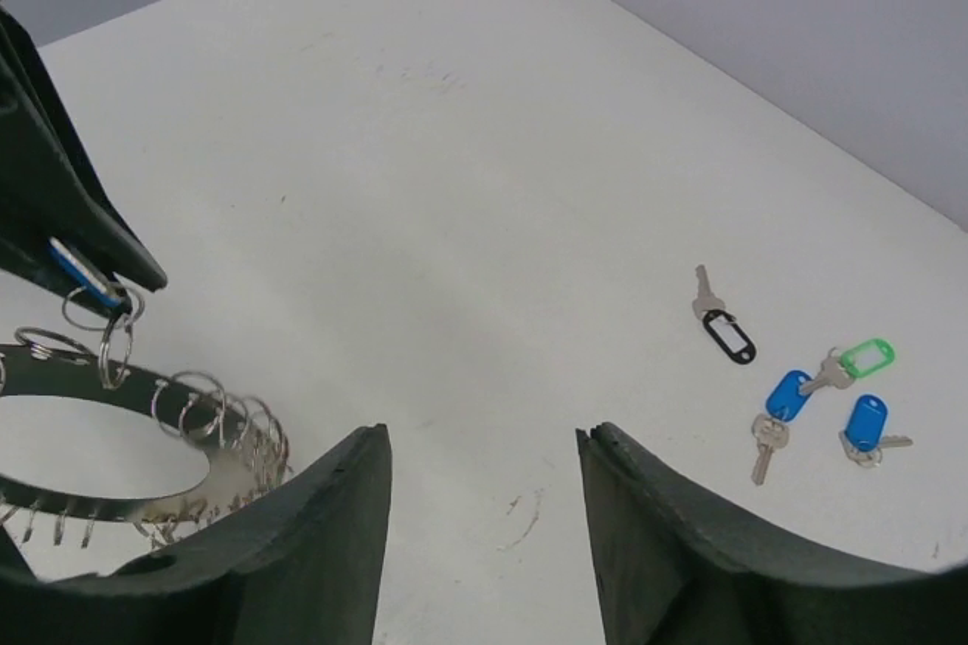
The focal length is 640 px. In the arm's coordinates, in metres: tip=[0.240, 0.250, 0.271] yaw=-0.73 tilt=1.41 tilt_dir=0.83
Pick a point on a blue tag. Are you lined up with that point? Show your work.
Blue tag: pixel (865, 427)
Going straight down, the gripper lands at: (461, 613)
Error right in the picture ≈ 0.283 m
Error up in the picture ≈ 0.125 m
Picture right, in the arm's axes = (cos(yaw), sin(yaw)) = (cos(-0.73), sin(-0.73)) = (0.745, -0.667)
Picture up, in the arm's axes = (-sin(yaw), cos(yaw)) = (0.667, 0.745)
Move = error right * picture right + error up * picture up = 0.283 * (0.745, -0.667) + 0.125 * (0.667, 0.745) = (0.294, -0.096) m
Goal = tip + move = (0.240, 0.250) + (0.294, -0.096) = (0.534, 0.154) m
Length of the move = sqrt(0.294^2 + (-0.096)^2) = 0.309 m
Lined up (within 0.02 m)? 0.309 >= 0.02, so no
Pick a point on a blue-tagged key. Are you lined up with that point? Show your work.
Blue-tagged key: pixel (782, 406)
Going straight down, the gripper lands at: (461, 613)
Error right in the picture ≈ 0.226 m
Error up in the picture ≈ 0.139 m
Picture right, in the arm's axes = (cos(yaw), sin(yaw)) = (cos(-0.73), sin(-0.73)) = (0.745, -0.667)
Picture up, in the arm's axes = (-sin(yaw), cos(yaw)) = (0.667, 0.745)
Move = error right * picture right + error up * picture up = 0.226 * (0.745, -0.667) + 0.139 * (0.667, 0.745) = (0.261, -0.047) m
Goal = tip + move = (0.240, 0.250) + (0.261, -0.047) = (0.501, 0.203) m
Length of the move = sqrt(0.261^2 + (-0.047)^2) = 0.265 m
Lined up (within 0.02 m)? 0.265 >= 0.02, so no
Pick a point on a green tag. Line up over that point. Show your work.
Green tag: pixel (865, 357)
Going straight down, the gripper lands at: (461, 613)
Error right in the picture ≈ 0.301 m
Error up in the picture ≈ 0.182 m
Picture right, in the arm's axes = (cos(yaw), sin(yaw)) = (cos(-0.73), sin(-0.73)) = (0.745, -0.667)
Picture up, in the arm's axes = (-sin(yaw), cos(yaw)) = (0.667, 0.745)
Move = error right * picture right + error up * picture up = 0.301 * (0.745, -0.667) + 0.182 * (0.667, 0.745) = (0.346, -0.065) m
Goal = tip + move = (0.240, 0.250) + (0.346, -0.065) = (0.586, 0.185) m
Length of the move = sqrt(0.346^2 + (-0.065)^2) = 0.352 m
Lined up already (within 0.02 m)? 0.352 >= 0.02, so no
